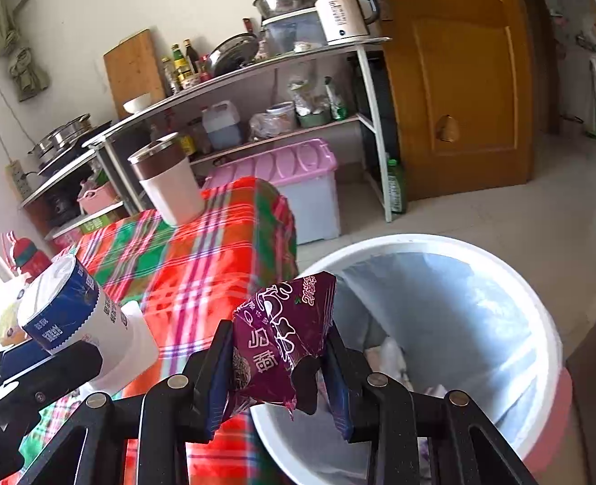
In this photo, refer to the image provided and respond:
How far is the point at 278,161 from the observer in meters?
1.059

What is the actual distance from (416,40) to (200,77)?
2.957 feet

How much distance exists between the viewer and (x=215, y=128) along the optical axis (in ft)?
3.722

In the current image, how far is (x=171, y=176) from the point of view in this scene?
0.366m

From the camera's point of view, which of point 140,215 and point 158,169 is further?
point 140,215

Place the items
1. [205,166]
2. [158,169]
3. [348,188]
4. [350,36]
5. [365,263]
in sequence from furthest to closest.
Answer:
[348,188] > [205,166] > [350,36] > [158,169] > [365,263]

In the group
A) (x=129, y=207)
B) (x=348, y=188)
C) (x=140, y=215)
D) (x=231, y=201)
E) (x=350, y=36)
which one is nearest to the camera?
(x=231, y=201)

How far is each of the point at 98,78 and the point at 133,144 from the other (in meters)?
0.557

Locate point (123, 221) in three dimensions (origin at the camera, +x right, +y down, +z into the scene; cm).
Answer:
(-35.3, -4.9, 48.7)

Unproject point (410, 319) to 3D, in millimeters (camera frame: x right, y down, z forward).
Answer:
(127, 84, 285)

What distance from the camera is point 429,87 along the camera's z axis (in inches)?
34.98

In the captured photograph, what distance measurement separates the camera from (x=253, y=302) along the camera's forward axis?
103 millimetres

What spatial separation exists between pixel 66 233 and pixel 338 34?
153.1 cm

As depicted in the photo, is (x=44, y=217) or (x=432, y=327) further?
(x=44, y=217)

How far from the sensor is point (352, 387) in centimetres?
7.4

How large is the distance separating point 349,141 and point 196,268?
118.6cm

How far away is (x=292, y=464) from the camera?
12.5 cm

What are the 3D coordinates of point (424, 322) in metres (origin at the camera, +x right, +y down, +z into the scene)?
(0.142, 0.086, 0.278)

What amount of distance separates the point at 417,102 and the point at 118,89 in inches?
54.86

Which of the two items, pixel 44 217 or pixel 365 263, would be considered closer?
pixel 365 263

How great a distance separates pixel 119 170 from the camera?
0.923 metres

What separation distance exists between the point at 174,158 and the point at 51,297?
32.7cm

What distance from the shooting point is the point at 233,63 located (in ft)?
2.773
